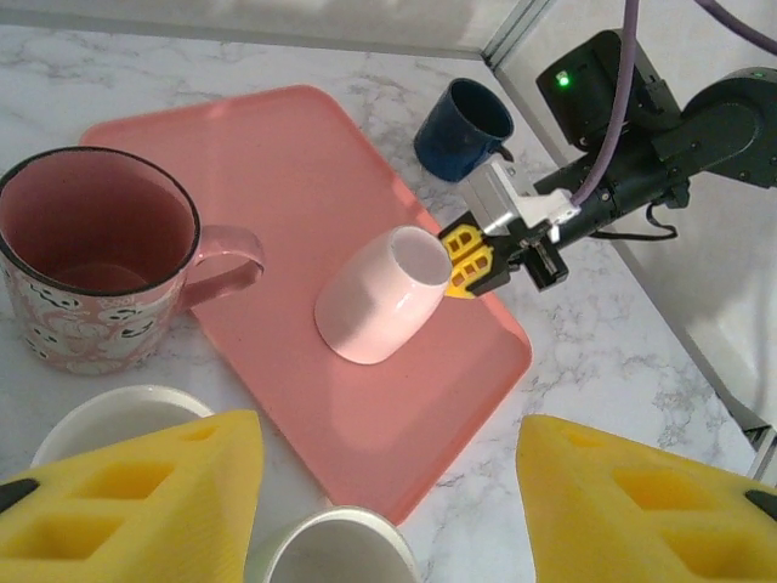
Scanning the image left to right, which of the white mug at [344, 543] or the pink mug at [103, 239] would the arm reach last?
the white mug

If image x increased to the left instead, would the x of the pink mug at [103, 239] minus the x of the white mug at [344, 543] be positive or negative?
positive

